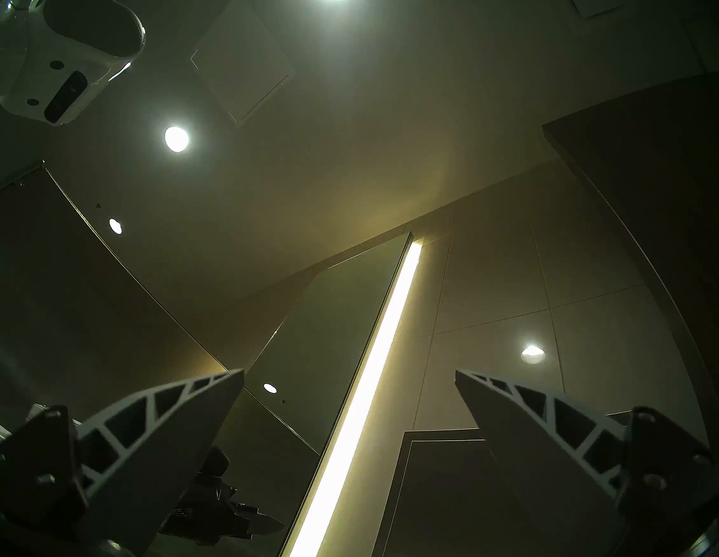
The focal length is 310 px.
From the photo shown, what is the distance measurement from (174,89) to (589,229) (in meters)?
2.176

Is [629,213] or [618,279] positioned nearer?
[629,213]

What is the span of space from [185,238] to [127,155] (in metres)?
0.757

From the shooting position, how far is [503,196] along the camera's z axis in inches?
50.95

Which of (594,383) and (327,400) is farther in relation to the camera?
(327,400)

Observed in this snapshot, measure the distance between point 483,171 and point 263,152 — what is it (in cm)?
119.4

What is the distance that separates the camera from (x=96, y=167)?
2231 mm

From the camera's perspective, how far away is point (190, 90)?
163.1cm

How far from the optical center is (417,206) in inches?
65.07

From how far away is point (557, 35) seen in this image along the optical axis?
1.018 metres

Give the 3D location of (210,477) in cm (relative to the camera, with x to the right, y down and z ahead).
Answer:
(-17.8, 23.7, 33.0)

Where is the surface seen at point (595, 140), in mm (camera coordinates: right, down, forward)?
(578, -339, 680)

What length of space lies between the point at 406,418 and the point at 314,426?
224mm

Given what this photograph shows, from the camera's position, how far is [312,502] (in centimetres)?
57.2

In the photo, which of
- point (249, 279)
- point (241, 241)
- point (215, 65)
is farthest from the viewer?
point (249, 279)

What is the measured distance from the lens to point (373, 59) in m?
1.300

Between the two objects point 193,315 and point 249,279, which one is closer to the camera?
point 249,279

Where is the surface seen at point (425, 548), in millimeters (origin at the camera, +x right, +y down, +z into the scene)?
(106, 420, 416)

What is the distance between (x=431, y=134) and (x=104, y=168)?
255.1cm

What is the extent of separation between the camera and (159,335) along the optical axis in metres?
1.141

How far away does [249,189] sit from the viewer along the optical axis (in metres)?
1.921

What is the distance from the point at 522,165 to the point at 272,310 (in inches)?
60.22

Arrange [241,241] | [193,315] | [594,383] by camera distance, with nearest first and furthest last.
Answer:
1. [594,383]
2. [241,241]
3. [193,315]
